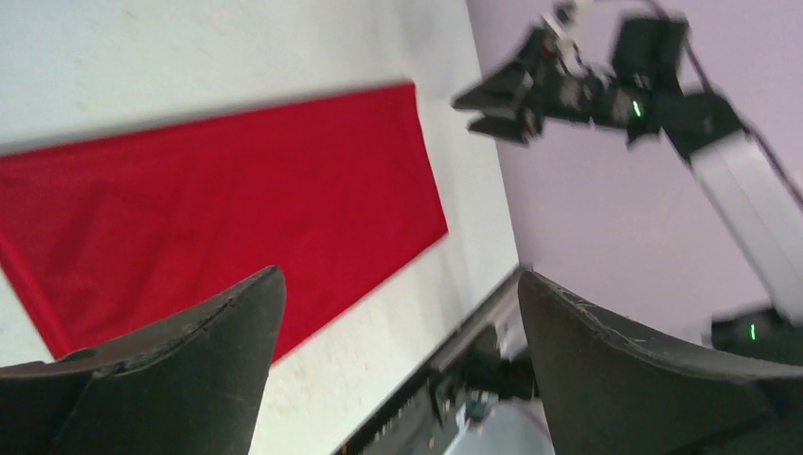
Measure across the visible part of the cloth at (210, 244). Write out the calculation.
Actual size ≈ 47.8 cm
Edge pixels: (11, 281), (439, 203)
Size in the image = sqrt((439 - 11)^2 + (281 - 203)^2) = 435 px
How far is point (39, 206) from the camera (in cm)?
26.8
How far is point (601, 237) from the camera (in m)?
0.775
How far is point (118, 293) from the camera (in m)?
0.299
